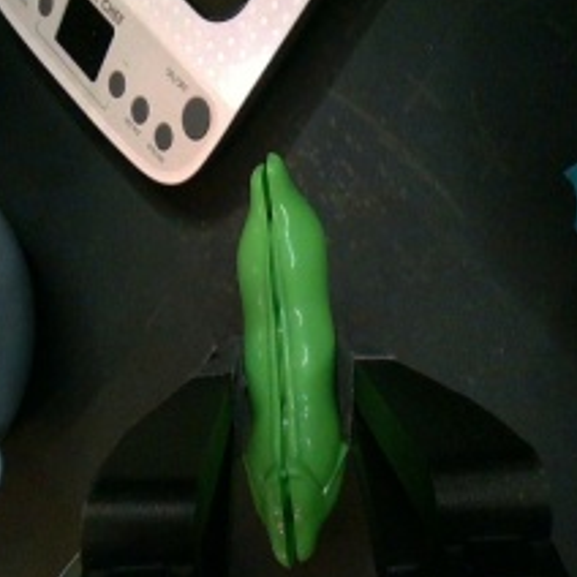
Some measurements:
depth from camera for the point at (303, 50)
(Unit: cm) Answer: 20.5
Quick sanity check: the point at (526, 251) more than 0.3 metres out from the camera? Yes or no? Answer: no
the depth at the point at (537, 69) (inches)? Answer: 7.7
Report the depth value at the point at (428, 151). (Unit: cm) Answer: 19.7
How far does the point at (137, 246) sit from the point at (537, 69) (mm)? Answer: 193
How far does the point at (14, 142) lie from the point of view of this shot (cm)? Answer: 21.6
